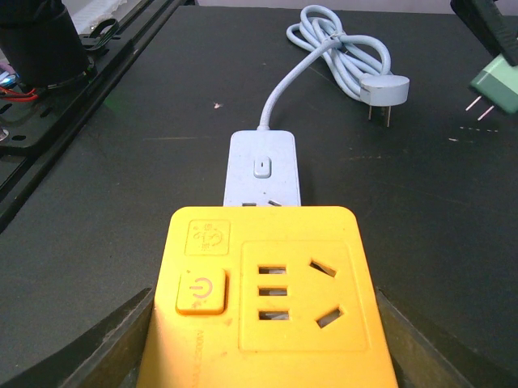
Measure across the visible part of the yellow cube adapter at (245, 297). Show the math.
Real span ≈ 5.7 cm
Opposite edges: (154, 297), (374, 297)
Span in pixels = 374 - 154 = 220 px
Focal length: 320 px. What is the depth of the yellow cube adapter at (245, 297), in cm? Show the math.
Distance = focal length × real span / span in pixels = 320 × 5.7 / 220 = 8.3 cm
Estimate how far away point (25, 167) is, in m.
0.237
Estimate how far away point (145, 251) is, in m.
0.190
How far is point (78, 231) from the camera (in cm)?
20.1
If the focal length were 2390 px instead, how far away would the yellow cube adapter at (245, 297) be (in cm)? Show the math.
Distance = focal length × real span / span in pixels = 2390 × 5.7 / 220 = 61.9 cm
